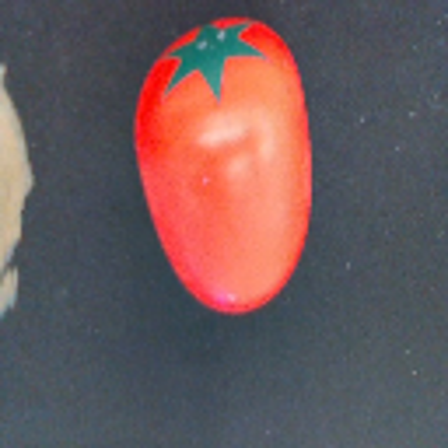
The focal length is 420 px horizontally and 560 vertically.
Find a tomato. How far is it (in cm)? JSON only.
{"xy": [222, 145], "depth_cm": 10.4}
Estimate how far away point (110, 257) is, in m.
0.172
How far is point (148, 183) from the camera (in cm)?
11.6
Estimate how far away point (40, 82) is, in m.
0.145
